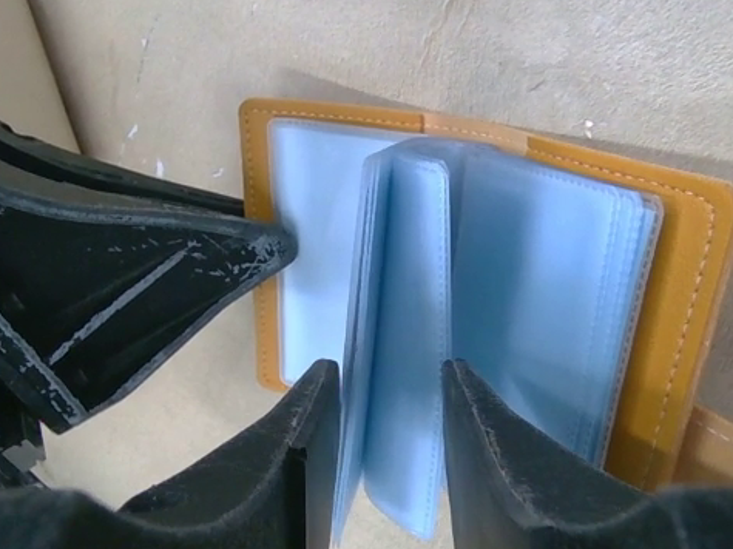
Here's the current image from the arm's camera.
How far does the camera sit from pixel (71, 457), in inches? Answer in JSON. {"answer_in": 15.2}
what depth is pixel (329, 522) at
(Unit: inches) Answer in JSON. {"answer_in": 4.8}
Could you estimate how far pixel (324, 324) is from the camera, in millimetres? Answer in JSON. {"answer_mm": 197}
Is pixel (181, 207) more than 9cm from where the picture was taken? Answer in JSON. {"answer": true}
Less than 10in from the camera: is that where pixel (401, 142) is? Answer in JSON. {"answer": true}
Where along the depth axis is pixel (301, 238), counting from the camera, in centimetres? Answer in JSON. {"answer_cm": 19.6}
